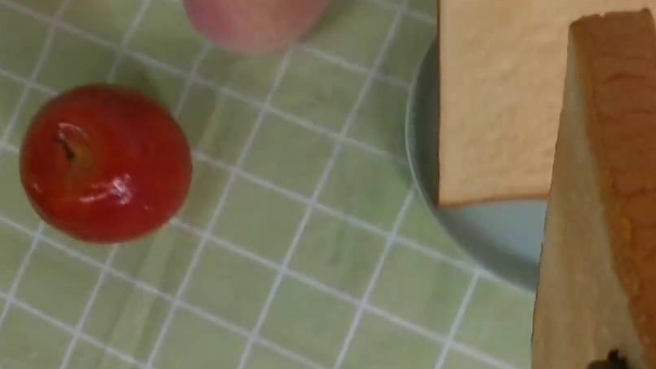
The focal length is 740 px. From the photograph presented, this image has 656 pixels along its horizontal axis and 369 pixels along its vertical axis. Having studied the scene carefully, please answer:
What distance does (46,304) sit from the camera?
43.1cm

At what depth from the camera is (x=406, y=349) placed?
37.0 centimetres

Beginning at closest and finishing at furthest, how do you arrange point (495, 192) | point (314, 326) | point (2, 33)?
point (495, 192)
point (314, 326)
point (2, 33)

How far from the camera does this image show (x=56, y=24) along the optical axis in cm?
46.7

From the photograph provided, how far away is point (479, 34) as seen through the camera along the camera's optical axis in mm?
351

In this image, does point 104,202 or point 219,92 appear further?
point 219,92

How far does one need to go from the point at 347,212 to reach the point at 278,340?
0.252 ft

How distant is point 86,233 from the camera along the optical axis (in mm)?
376

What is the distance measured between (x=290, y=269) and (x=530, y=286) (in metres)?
0.127

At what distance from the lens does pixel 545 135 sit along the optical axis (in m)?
0.337

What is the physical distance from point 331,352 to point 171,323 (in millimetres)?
92

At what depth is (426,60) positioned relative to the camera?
0.380m

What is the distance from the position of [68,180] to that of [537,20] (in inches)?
9.09

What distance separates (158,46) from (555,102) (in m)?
0.233

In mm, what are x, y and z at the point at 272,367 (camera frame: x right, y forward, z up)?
(-29, 387, -97)

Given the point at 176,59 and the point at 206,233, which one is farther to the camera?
the point at 176,59

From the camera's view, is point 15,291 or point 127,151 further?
point 15,291

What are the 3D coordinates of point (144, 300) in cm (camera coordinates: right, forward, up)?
(-10.1, 41.5, -6.5)

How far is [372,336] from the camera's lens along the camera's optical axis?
0.376m

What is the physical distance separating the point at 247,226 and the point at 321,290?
0.182 ft

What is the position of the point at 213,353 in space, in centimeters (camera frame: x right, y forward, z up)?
(-6.2, 39.8, -9.1)

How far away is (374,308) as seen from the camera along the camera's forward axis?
37.9cm

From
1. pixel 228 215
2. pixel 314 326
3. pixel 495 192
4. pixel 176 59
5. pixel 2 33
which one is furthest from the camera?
pixel 2 33
